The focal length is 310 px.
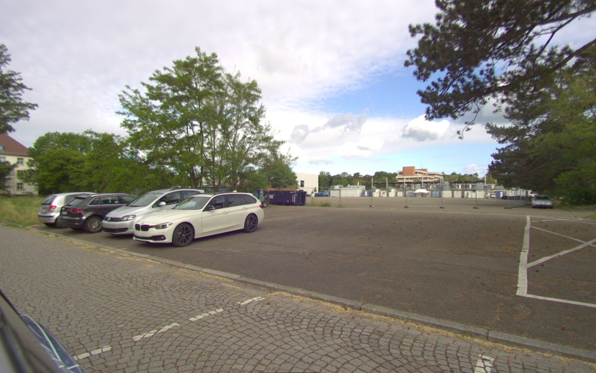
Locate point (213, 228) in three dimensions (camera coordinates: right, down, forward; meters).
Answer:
(-2.46, 1.30, 9.51)

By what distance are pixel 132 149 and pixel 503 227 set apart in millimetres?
18800

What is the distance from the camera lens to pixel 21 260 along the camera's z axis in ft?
23.1

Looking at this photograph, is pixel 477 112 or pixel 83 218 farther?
pixel 83 218

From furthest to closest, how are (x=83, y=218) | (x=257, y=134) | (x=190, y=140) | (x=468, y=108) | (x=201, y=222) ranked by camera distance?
1. (x=257, y=134)
2. (x=190, y=140)
3. (x=83, y=218)
4. (x=468, y=108)
5. (x=201, y=222)

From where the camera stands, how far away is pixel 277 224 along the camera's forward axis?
13.2 m

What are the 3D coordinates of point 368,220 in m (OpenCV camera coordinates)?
(3.48, 1.57, 14.36)

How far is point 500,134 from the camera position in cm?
3996

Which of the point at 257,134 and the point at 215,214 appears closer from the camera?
the point at 215,214

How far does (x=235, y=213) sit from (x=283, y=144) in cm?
1369

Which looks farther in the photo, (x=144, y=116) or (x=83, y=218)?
(x=144, y=116)

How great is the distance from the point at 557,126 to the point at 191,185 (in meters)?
39.9

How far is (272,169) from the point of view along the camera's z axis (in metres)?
24.2

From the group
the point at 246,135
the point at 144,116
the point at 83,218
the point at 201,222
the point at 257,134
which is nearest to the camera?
the point at 201,222

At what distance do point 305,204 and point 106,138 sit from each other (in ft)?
67.7

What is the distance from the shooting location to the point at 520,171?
124 feet

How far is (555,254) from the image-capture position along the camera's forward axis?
22.5 ft

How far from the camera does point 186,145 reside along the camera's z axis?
58.7 feet

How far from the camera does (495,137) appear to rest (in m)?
40.7

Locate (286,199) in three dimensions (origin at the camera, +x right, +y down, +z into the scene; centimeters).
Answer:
(-71, 141, 3302)

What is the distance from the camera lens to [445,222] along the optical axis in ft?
42.3

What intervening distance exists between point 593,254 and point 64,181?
8919 cm

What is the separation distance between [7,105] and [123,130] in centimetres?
5987
